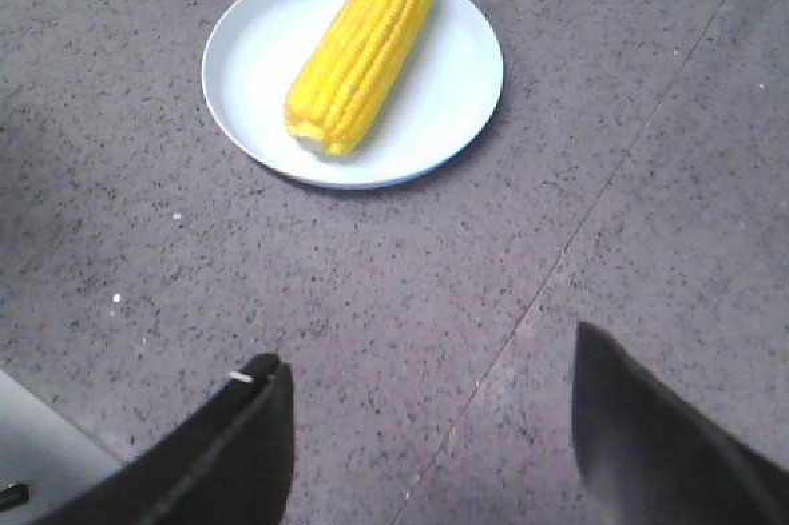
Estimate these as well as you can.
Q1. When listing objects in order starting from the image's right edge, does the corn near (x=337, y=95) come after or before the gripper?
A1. after

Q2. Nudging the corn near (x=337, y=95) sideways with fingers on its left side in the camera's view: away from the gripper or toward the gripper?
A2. toward the gripper

